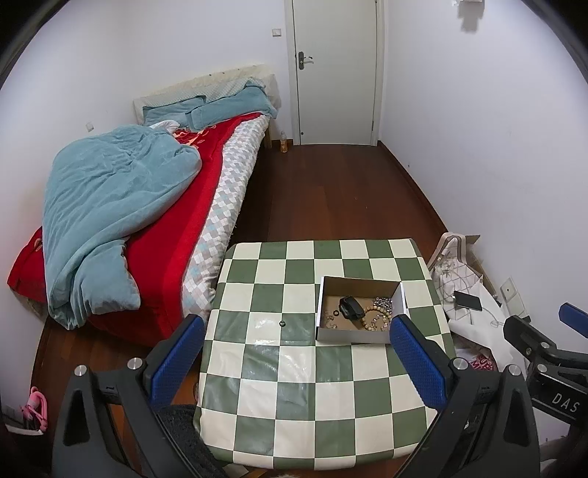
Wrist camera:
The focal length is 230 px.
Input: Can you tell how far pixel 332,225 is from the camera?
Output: 1.358 meters
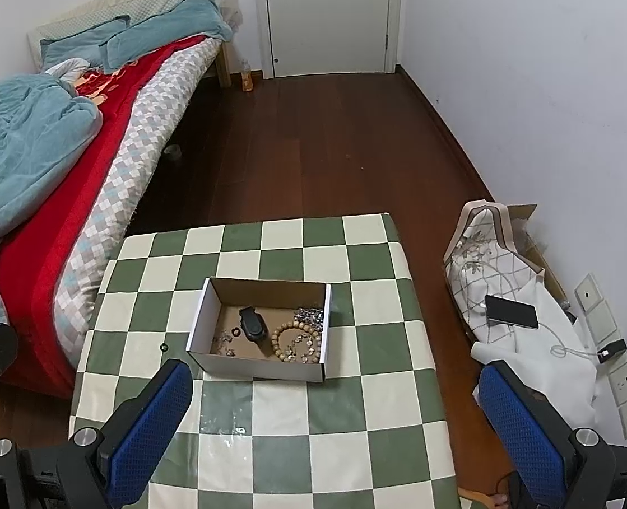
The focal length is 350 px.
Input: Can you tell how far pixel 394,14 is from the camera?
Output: 1.855 meters
